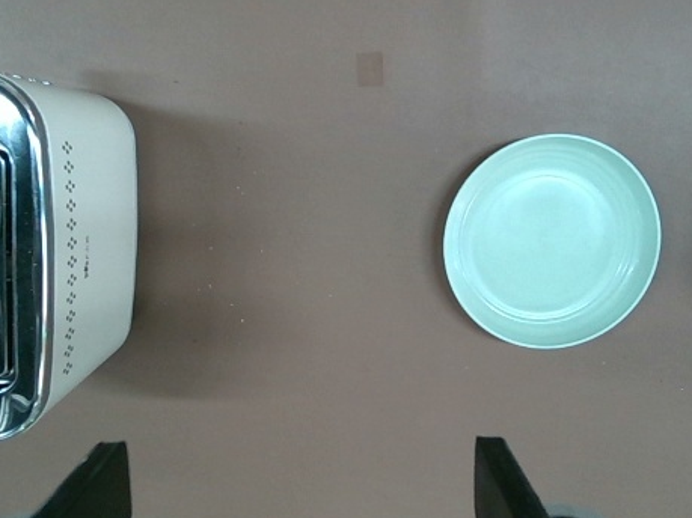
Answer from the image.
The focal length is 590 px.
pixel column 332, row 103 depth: 20.8 in
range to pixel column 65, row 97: 16.5 in
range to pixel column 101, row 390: 22.8 in
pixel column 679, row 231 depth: 21.8 in
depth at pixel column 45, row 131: 14.3 in
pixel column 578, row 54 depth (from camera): 20.5 in
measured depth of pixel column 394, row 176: 21.3 in
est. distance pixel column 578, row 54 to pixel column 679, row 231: 7.6 in
